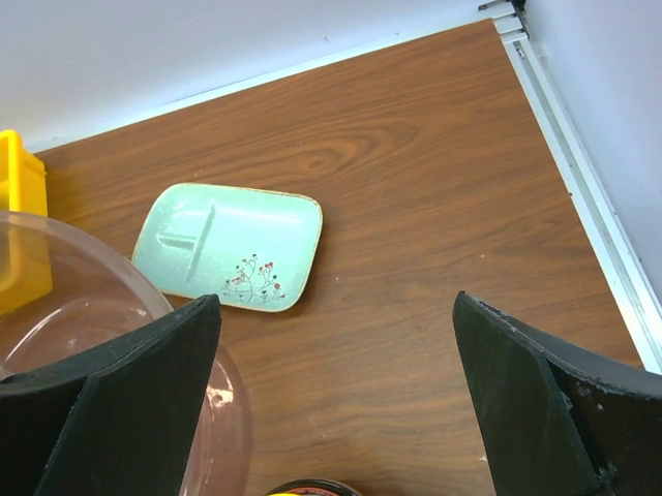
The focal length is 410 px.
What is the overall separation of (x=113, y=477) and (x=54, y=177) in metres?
0.64

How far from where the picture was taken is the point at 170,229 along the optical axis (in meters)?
0.48

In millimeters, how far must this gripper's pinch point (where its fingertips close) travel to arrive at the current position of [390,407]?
261

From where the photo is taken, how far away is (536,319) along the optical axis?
0.38m

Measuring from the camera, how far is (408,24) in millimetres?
542

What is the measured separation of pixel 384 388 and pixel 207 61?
0.48 m

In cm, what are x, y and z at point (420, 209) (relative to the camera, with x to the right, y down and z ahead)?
(8.8, -4.9, 44.0)

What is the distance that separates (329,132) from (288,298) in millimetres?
218

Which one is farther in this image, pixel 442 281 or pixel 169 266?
pixel 169 266

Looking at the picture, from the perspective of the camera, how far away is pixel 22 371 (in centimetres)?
47.2

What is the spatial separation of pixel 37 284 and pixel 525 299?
55.3 cm

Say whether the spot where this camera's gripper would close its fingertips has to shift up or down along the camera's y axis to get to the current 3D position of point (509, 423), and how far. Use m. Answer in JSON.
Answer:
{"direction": "down", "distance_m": 0.024}

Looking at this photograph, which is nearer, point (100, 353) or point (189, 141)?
point (100, 353)

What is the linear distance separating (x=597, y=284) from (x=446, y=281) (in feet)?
0.45

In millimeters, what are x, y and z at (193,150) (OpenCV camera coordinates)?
(-195, -140, 543)

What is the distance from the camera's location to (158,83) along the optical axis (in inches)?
22.18

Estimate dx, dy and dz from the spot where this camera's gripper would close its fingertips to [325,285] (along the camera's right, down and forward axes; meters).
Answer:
(-0.013, 0.015, 0.283)

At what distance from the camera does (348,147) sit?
0.49 m

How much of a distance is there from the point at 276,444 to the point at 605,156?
0.45m

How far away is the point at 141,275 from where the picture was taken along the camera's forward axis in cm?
29.5

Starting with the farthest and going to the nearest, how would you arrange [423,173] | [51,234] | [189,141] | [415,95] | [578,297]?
1. [189,141]
2. [415,95]
3. [423,173]
4. [578,297]
5. [51,234]

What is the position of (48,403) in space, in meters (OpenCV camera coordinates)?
(-0.045, 0.023, 0.062)

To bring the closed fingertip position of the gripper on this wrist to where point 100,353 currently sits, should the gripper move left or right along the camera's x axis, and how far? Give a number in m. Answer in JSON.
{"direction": "left", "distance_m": 0.051}

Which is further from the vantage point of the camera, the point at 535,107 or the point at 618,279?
the point at 535,107

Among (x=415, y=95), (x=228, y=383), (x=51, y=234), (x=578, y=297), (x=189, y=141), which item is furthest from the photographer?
(x=189, y=141)

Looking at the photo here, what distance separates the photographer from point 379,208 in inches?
17.77

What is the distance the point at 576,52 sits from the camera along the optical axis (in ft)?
1.50
